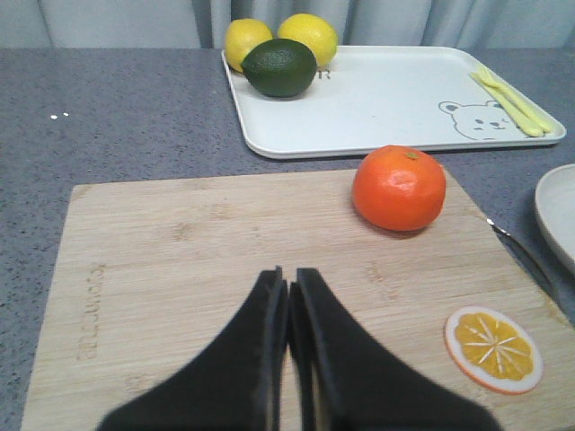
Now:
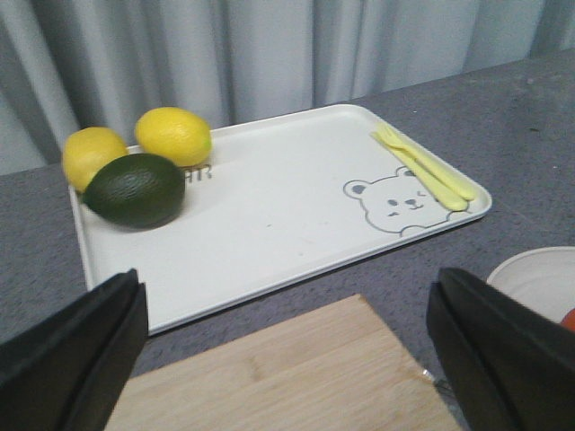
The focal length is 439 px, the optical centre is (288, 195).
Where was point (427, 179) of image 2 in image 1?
[513, 111]
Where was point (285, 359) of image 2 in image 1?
hidden
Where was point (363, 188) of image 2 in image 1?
[455, 107]
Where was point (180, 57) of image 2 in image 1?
out of view
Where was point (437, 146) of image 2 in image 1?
[527, 94]
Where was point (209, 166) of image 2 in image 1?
[328, 71]
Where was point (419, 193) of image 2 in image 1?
[503, 120]
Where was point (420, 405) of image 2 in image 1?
[477, 229]
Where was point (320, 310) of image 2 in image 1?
hidden
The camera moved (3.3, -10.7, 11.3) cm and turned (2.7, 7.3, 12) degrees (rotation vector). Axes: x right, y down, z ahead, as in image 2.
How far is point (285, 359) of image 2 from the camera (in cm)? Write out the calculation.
In image 1: hidden, so can't triangulate
Depth by eye ≈ 28.6 cm
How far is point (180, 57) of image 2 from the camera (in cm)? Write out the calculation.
In image 1: out of view, so can't triangulate
Depth by eye ≈ 52.6 cm
